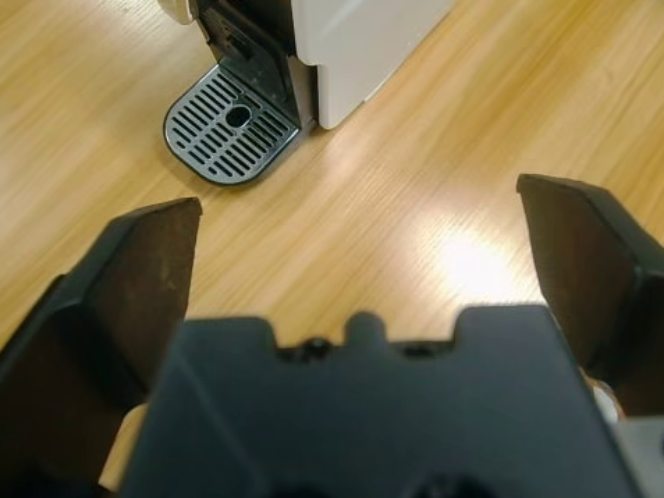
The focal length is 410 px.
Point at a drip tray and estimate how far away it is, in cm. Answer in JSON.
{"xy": [224, 132], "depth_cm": 30.7}
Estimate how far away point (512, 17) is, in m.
0.385
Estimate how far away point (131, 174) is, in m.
0.320
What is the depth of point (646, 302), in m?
0.076
